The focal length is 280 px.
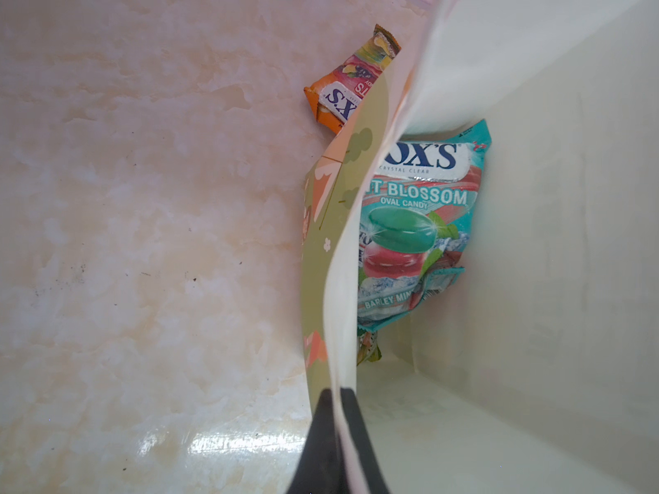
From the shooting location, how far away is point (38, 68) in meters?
0.267

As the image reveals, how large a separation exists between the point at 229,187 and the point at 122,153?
0.336 ft

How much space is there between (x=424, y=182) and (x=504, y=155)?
0.188ft

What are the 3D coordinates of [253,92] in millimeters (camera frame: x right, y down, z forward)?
(-85, -165, 318)

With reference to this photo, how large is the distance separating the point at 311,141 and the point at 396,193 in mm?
171

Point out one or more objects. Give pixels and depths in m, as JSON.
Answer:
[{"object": "teal packet", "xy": [415, 222], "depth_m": 0.198}]

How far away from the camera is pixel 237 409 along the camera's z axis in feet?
0.918

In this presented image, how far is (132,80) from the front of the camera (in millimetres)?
288

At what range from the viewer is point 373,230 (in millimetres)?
197

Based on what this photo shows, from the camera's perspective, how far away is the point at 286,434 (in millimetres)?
289

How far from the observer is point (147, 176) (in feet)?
0.925

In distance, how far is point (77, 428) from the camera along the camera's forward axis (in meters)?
0.247

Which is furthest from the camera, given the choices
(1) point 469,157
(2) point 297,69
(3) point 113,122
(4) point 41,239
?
(2) point 297,69

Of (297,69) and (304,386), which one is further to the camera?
(297,69)

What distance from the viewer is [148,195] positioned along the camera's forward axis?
0.280 metres

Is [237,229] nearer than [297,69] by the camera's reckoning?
Yes

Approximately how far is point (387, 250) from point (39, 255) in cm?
30.4

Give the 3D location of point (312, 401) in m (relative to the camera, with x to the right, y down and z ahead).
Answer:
(-0.007, 0.063, 0.122)
